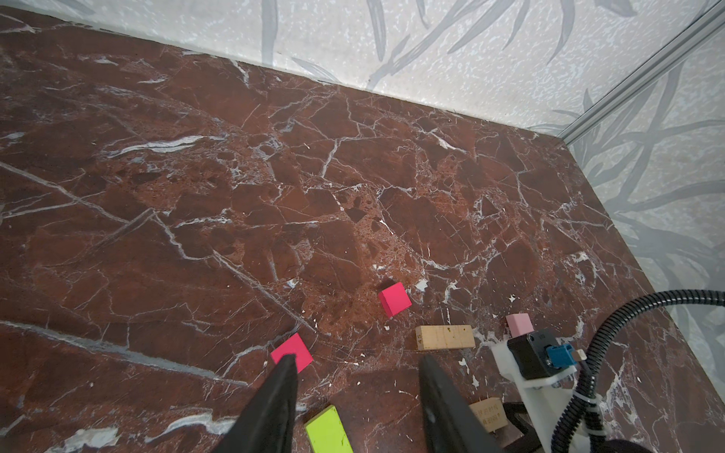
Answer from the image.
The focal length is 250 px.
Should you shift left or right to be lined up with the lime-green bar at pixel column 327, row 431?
left
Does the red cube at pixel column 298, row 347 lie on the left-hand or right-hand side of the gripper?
left
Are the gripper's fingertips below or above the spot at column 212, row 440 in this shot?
above
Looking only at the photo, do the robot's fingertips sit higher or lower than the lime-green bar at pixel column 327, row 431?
higher
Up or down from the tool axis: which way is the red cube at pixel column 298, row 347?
down
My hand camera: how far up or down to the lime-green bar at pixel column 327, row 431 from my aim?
6.8 in down
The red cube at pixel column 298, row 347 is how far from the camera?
approximately 10.0 in
